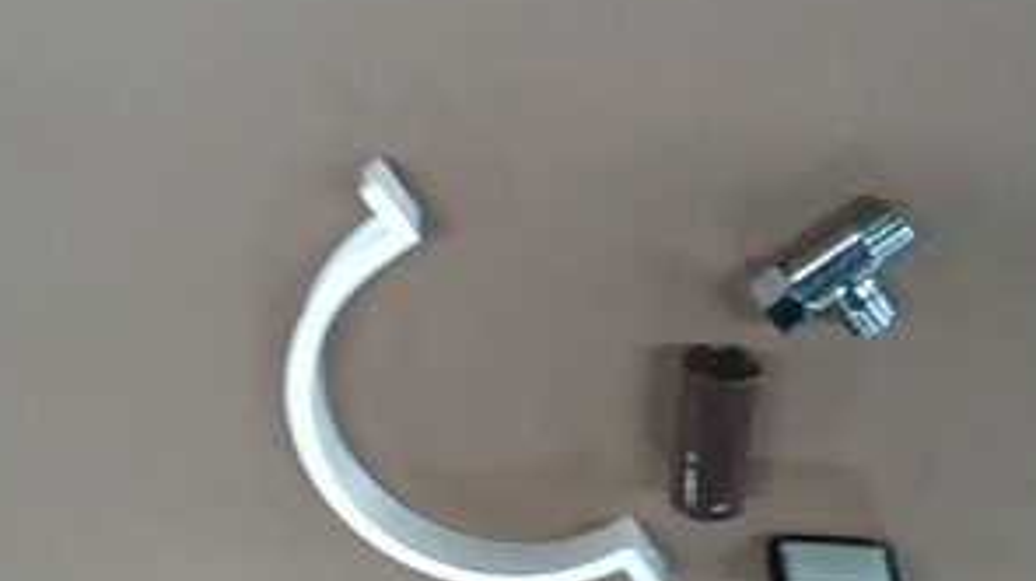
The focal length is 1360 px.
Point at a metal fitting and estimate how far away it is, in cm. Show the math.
Location: (827, 274)
Edge pixels: (782, 332), (916, 231)
Apparent size = sqrt((916 - 782)^2 + (332 - 231)^2) = 168 px
Actual size ≈ 5.8 cm
Distance = focal length * actual size / apparent size = 1360 * 5.8 / 168 = 47.0 cm
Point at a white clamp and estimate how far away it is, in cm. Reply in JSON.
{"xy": [502, 565], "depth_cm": 53.6}
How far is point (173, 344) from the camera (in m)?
0.519
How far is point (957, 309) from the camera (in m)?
0.500
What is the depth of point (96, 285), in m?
0.510
